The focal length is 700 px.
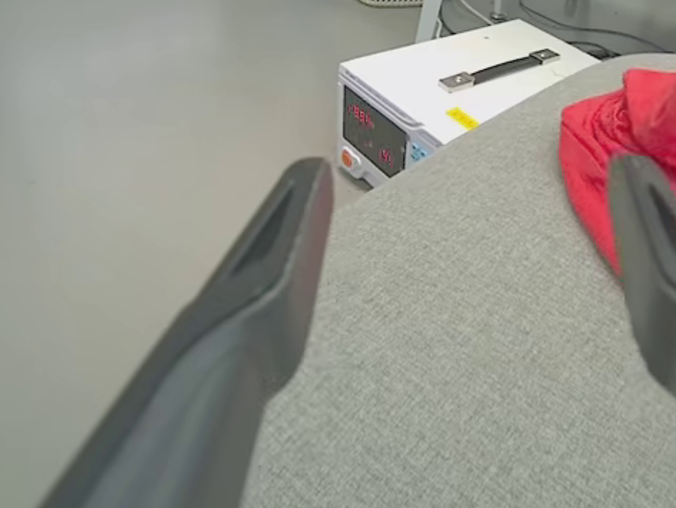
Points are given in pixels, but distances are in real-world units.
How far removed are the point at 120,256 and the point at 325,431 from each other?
0.665 metres

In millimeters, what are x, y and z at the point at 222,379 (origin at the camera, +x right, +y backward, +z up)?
(-11, -77, -13)

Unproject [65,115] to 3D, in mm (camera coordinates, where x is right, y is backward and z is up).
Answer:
(-421, -1131, 219)

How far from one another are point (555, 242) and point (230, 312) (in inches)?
10.76

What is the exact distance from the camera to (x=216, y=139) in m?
1.074

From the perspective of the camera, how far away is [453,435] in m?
0.265

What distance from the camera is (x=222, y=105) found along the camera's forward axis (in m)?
1.145

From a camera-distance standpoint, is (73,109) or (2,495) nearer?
(2,495)

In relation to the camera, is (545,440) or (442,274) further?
(442,274)

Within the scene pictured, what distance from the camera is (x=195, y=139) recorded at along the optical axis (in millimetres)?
1074

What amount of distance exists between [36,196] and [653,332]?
3.275 ft

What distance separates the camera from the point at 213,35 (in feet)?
4.421

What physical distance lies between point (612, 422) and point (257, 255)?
0.208 meters

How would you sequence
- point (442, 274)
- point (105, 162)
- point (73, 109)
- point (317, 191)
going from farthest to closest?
point (73, 109) → point (105, 162) → point (442, 274) → point (317, 191)

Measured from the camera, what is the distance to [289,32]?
1.356 meters

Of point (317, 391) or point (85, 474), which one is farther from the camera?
point (317, 391)

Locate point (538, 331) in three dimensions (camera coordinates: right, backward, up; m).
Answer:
(0.083, -0.290, -0.032)

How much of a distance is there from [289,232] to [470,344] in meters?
0.212

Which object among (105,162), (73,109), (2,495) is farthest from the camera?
(73,109)

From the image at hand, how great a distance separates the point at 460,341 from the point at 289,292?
216 mm

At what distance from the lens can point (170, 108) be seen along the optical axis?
1.140 meters

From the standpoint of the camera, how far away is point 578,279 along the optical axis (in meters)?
0.310

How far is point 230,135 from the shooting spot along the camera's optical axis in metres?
1.079
